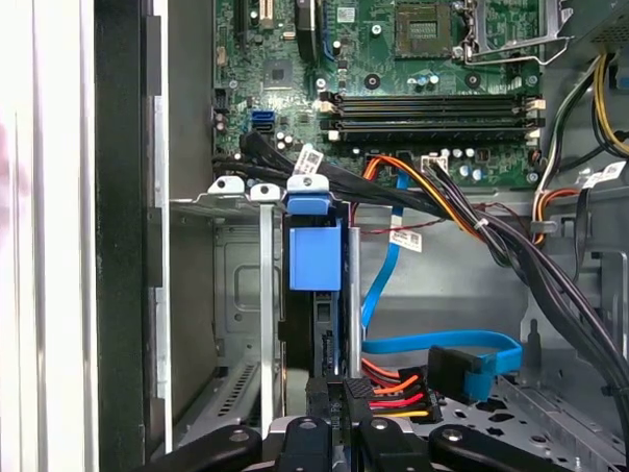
Camera-to-grey drive cage near [238, 295] range?
around 32 cm
Estimate depth: the spot at pixel [253, 26].
around 31 cm
In terms of depth, which comes first from the camera: the spot at pixel [153, 275] or the spot at pixel [508, 265]?
the spot at pixel [153, 275]
Give me the range from the camera to the spot at pixel [618, 100].
around 32 cm
